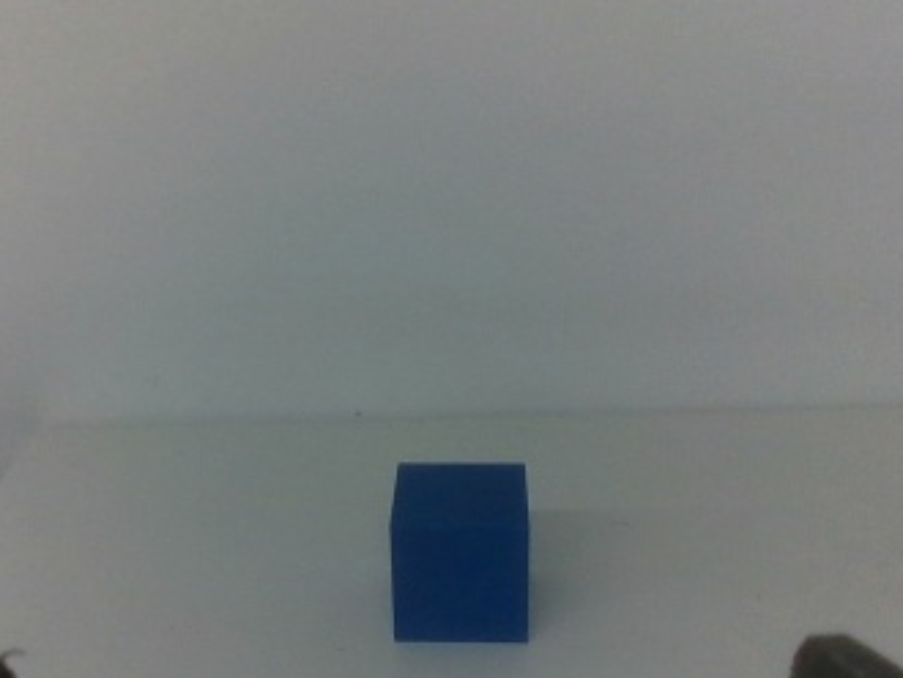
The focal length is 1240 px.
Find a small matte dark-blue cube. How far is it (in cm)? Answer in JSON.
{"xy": [461, 512], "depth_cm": 44.0}
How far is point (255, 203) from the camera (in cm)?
59.0
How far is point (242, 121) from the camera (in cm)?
57.4
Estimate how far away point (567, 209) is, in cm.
58.6
